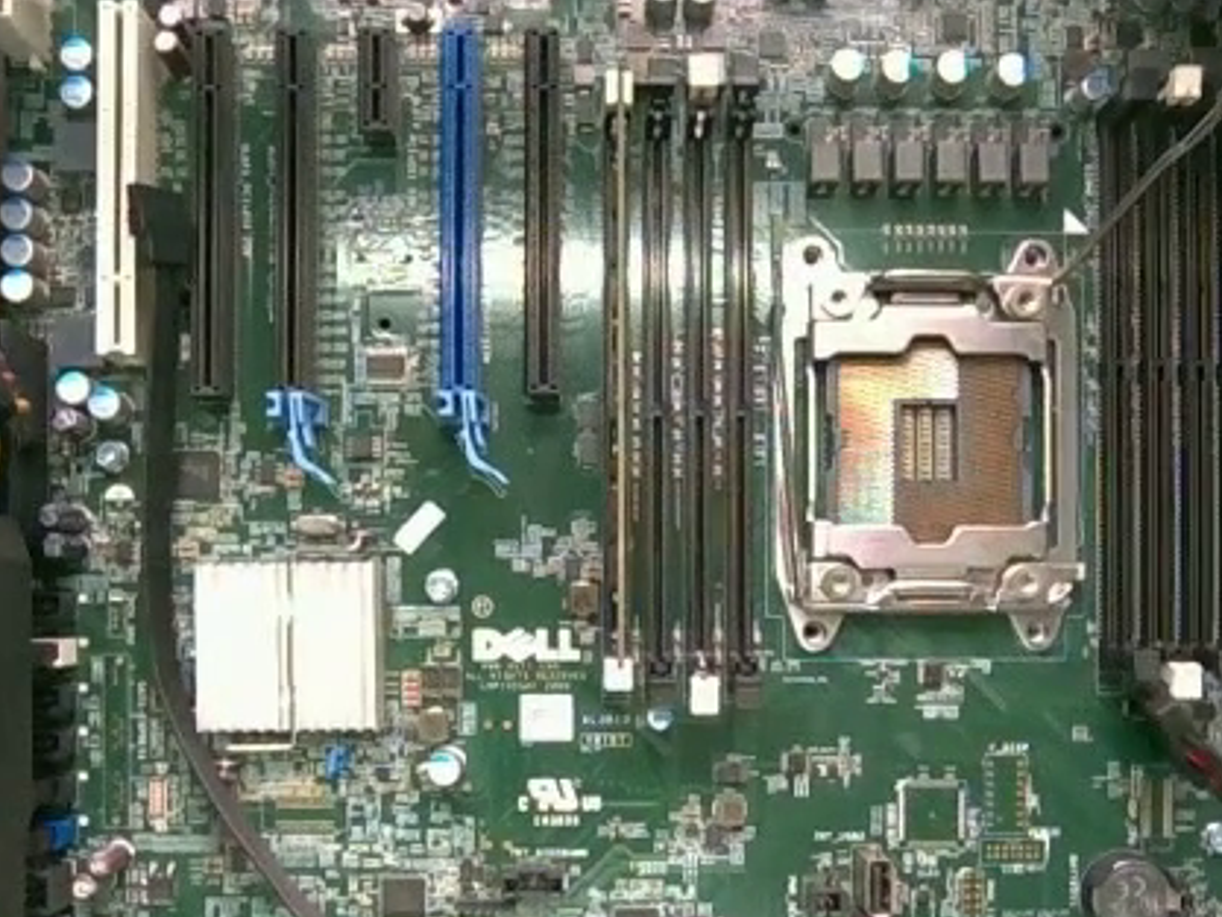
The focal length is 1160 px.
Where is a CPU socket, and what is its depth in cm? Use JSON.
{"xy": [930, 385], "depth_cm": 28.8}
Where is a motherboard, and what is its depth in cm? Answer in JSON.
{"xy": [713, 481], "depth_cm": 28.9}
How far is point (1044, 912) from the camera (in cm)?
29.2
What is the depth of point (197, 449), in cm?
29.1
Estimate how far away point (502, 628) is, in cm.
29.1
